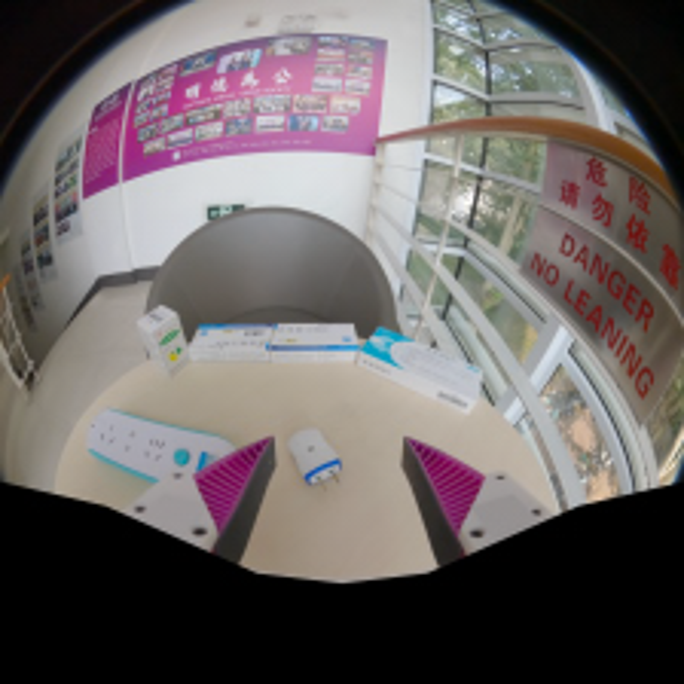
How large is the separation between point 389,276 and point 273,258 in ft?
5.00

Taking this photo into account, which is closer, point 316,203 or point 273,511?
point 273,511

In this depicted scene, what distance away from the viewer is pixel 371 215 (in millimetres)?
1831

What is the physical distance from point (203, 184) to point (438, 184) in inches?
75.32

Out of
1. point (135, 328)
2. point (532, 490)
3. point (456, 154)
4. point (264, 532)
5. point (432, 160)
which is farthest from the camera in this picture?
point (432, 160)

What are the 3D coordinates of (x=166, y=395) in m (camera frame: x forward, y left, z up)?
(0.264, 0.211, -0.065)

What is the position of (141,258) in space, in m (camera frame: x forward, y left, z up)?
(1.921, 1.924, 0.796)

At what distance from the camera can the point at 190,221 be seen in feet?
5.96

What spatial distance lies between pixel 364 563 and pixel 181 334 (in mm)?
316

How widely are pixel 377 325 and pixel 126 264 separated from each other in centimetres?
258.5

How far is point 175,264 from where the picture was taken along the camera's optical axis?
28.93 inches

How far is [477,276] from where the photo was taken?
2094 millimetres

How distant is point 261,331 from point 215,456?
0.19 m

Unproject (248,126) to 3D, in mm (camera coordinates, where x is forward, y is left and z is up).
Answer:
(1380, 689, 1577)

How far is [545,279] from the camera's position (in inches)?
14.60

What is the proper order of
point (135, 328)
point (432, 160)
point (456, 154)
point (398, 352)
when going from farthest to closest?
1. point (432, 160)
2. point (135, 328)
3. point (456, 154)
4. point (398, 352)

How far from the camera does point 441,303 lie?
2712 millimetres

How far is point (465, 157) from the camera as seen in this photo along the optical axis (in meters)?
1.68

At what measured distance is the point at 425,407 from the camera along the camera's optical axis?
0.29 meters

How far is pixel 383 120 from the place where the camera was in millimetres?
1439

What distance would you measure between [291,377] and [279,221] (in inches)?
28.87

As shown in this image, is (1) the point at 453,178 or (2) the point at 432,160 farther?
(2) the point at 432,160

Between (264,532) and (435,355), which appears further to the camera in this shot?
(435,355)
